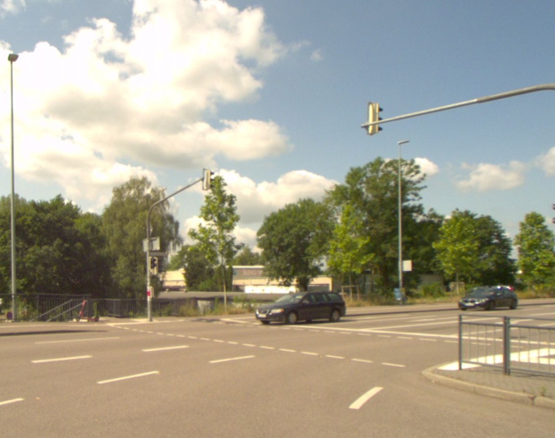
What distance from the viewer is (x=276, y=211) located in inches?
2659

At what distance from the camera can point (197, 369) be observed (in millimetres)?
9616

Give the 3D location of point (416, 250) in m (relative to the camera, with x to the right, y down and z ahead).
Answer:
(14.48, 3.88, 59.37)

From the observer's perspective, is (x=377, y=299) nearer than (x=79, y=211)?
Yes

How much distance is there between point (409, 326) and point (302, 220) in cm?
4421

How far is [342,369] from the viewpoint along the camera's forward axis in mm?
10270

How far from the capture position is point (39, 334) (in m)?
16.0

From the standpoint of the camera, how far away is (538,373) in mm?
10056

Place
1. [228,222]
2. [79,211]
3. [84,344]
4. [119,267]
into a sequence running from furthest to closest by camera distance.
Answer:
[79,211] → [119,267] → [228,222] → [84,344]

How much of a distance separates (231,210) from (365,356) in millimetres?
18480

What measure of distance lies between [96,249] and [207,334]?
125 ft

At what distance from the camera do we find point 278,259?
67169 millimetres

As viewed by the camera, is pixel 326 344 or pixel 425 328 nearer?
pixel 326 344

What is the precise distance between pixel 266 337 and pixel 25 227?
37539 millimetres

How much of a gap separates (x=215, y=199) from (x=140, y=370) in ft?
69.6

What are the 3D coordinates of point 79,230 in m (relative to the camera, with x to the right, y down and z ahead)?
(-22.11, 0.93, 50.40)

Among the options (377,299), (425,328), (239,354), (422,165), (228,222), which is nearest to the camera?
(239,354)

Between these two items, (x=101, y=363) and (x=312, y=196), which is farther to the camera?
(x=312, y=196)

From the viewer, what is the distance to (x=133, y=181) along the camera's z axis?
182 feet

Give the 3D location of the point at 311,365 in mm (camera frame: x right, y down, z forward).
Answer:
(665, 3137, 10466)

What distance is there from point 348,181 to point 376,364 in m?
49.1

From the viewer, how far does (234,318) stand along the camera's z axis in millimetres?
25117

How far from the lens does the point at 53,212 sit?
47522 millimetres
